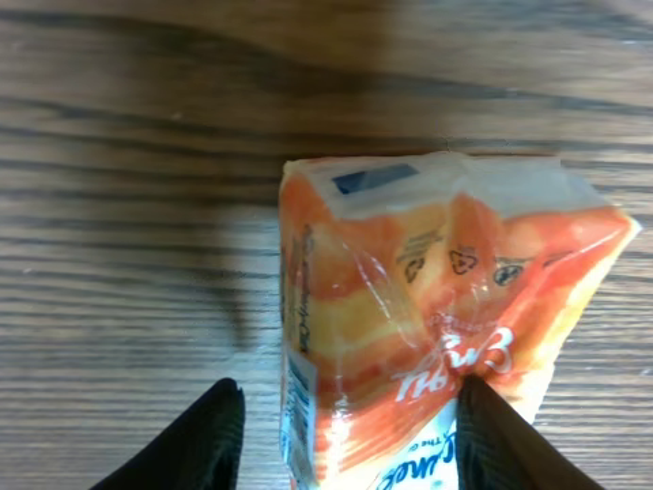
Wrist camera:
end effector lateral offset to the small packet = Right: 0.02 m
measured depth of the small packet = 0.07 m
